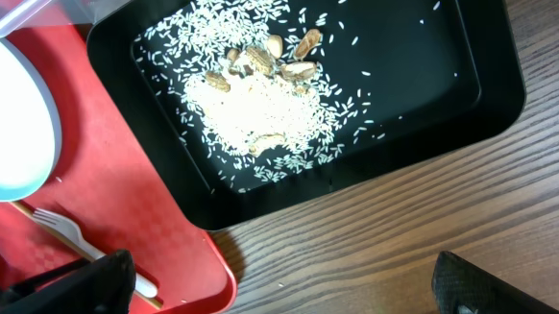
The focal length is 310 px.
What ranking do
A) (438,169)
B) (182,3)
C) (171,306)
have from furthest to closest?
1. (171,306)
2. (438,169)
3. (182,3)

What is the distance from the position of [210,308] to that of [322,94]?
266 millimetres

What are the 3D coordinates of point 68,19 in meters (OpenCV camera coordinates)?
(-0.140, -0.091, 0.204)

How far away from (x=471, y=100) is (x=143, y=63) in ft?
0.89

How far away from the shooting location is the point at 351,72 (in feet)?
0.80

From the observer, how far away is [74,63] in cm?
27.9

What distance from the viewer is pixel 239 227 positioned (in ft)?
1.05

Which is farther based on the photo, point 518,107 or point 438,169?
point 438,169

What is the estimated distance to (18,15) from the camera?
16.3cm

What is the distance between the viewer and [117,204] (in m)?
0.33

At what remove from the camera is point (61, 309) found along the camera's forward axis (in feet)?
0.22

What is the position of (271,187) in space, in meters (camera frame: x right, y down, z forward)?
(-0.007, 0.028, 0.291)

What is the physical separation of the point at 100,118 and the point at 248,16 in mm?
172

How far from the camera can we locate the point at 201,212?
0.29 meters

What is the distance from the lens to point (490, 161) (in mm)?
255

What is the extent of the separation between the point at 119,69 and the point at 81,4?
2.71 inches

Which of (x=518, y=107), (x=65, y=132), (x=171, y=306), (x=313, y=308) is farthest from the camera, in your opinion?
(x=171, y=306)

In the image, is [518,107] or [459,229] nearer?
[518,107]

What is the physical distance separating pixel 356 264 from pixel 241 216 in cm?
12.9

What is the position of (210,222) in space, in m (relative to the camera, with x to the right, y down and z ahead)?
(-0.061, 0.058, 0.281)

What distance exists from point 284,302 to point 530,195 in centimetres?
26.0

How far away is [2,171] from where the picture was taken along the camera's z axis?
0.34m
